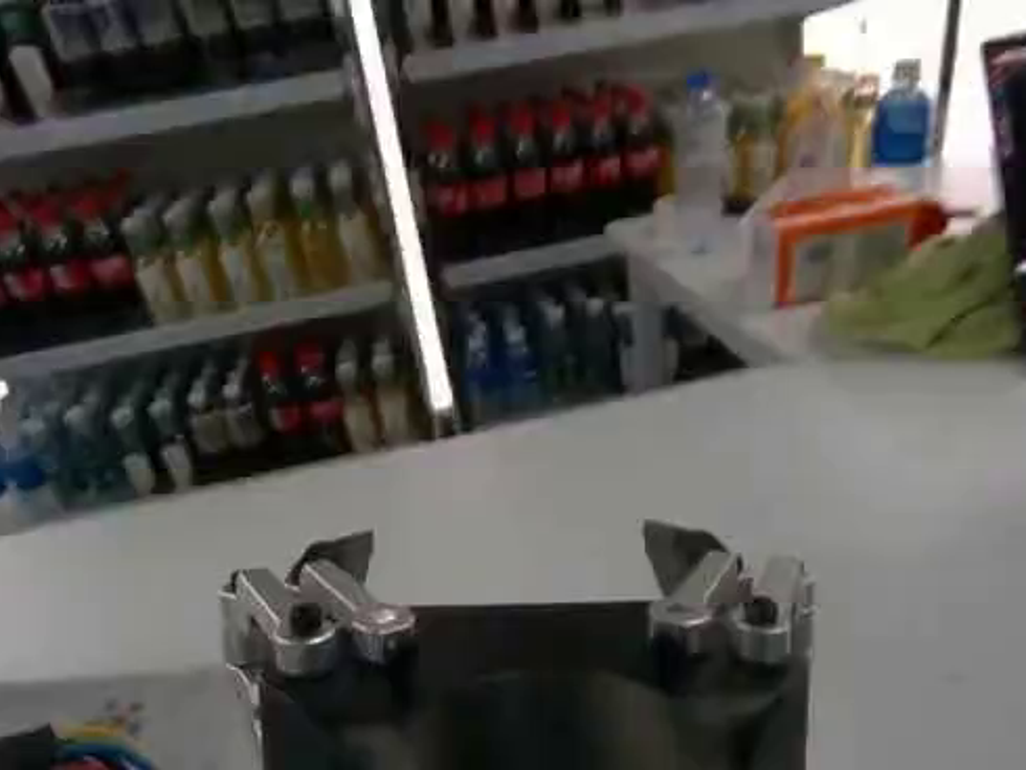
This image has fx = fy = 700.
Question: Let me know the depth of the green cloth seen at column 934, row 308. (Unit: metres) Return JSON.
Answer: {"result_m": 0.587}

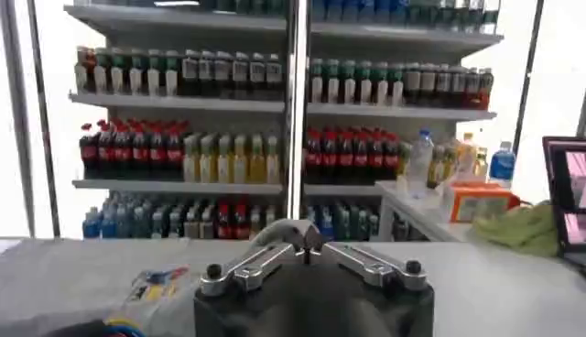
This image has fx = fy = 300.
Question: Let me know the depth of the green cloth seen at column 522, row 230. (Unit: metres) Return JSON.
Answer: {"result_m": 0.634}

